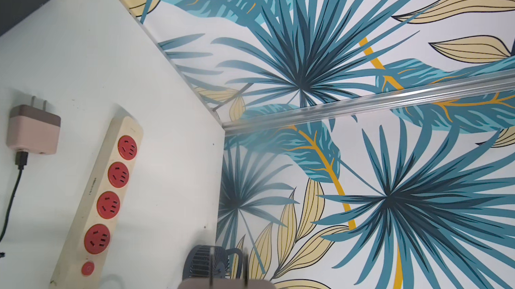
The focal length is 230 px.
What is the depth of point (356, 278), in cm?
53.6
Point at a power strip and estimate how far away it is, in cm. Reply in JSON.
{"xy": [82, 258], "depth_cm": 28.7}
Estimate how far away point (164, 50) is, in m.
0.541
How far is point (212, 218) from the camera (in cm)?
66.2
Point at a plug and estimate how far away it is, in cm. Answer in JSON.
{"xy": [35, 126], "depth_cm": 25.2}
